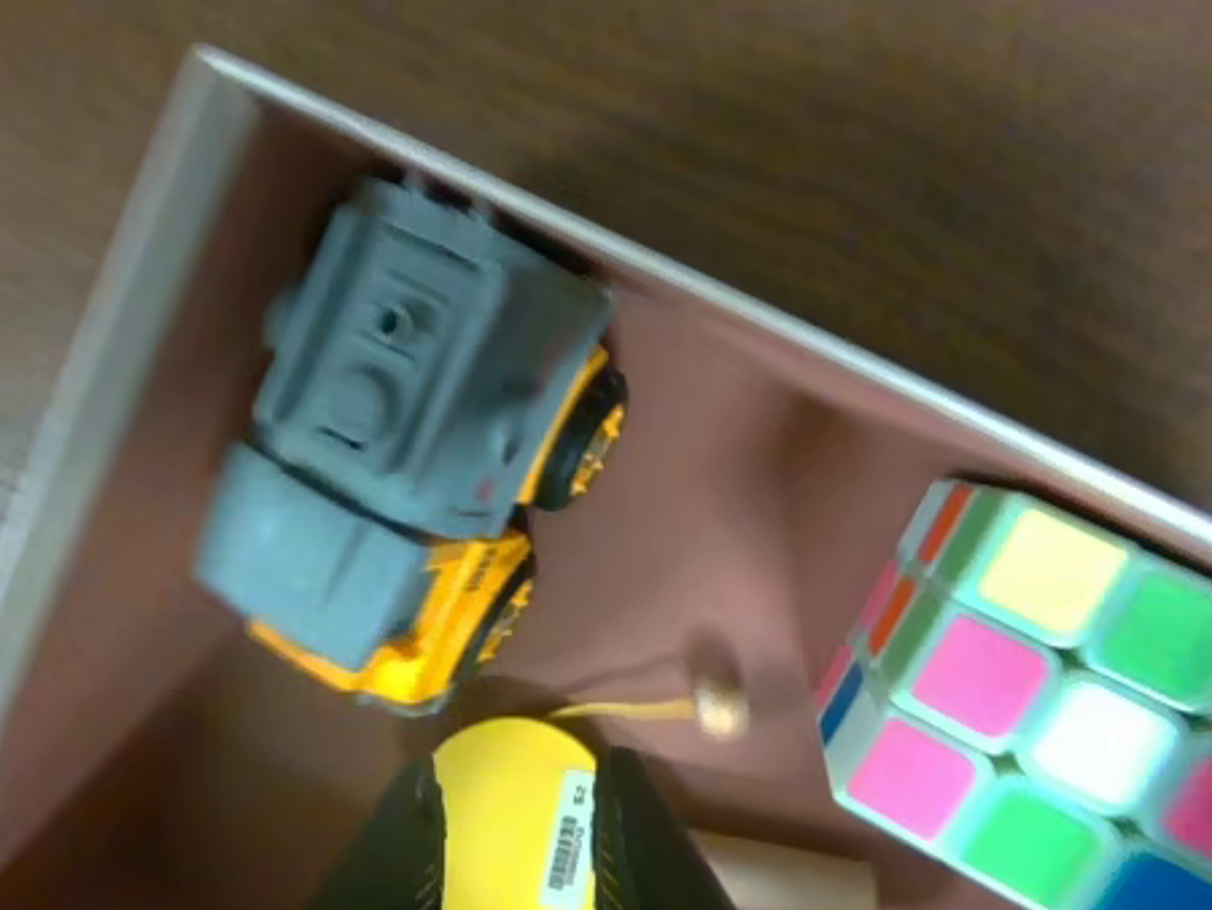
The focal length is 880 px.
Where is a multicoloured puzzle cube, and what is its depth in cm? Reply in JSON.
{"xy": [1089, 722], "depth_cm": 12.8}
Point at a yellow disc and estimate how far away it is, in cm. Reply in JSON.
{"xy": [505, 763], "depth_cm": 19.9}
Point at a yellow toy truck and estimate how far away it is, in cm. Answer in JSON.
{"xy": [443, 386], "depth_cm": 14.1}
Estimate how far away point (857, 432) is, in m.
0.187
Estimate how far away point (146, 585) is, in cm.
17.9
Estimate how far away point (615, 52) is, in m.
0.199
